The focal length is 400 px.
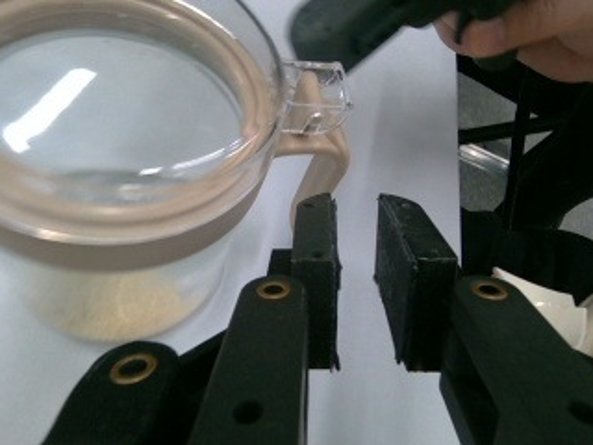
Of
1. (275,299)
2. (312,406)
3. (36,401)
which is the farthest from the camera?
(312,406)

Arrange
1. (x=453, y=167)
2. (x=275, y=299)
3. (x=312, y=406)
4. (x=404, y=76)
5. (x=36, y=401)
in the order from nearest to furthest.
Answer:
(x=275, y=299), (x=36, y=401), (x=312, y=406), (x=453, y=167), (x=404, y=76)

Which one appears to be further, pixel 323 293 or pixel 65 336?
pixel 65 336

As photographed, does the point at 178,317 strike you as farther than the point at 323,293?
Yes

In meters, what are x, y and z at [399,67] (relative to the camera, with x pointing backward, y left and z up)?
(-0.297, -0.077, 0.116)

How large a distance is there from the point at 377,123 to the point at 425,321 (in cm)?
20.4

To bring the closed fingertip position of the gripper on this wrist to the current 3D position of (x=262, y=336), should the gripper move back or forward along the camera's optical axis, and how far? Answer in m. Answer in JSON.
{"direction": "back", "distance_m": 0.049}

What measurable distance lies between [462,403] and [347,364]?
0.392ft

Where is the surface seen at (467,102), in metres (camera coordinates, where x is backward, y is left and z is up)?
(-1.484, -0.647, 0.451)

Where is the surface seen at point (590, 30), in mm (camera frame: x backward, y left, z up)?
(-165, -126, 82)

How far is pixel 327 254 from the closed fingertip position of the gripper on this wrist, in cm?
3.2

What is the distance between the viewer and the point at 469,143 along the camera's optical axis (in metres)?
1.343

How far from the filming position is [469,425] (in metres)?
0.063

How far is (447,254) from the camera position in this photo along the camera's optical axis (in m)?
0.076

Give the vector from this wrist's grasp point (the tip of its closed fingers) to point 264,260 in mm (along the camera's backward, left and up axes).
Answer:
(-81, 30, -16)

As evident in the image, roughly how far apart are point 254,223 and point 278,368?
147mm

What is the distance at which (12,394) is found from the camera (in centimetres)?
13.9

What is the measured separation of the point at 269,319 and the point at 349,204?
165mm

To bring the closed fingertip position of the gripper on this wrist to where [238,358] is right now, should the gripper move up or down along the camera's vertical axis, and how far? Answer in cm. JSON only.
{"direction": "down", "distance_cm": 1.7}

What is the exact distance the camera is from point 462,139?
1343 mm

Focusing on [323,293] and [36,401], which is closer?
[323,293]

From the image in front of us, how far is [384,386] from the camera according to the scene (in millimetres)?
182

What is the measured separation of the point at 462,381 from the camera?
0.070 metres

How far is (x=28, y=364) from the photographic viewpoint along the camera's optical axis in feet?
0.473

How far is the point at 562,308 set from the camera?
0.268 meters

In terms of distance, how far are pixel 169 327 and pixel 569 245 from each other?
313mm

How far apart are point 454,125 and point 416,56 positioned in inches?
2.63
